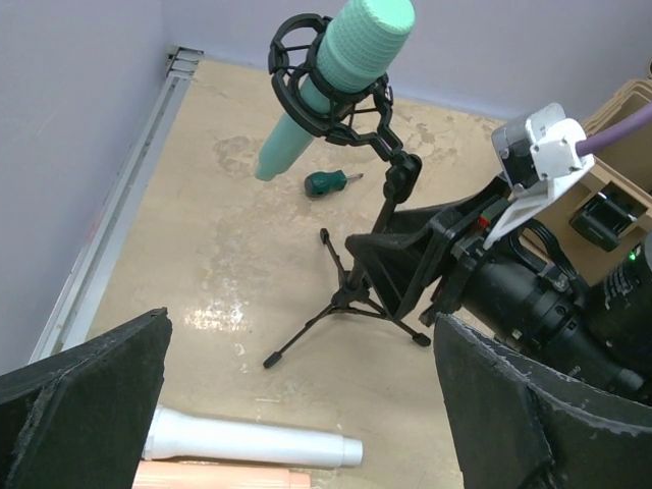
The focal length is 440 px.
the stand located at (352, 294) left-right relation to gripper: Right.
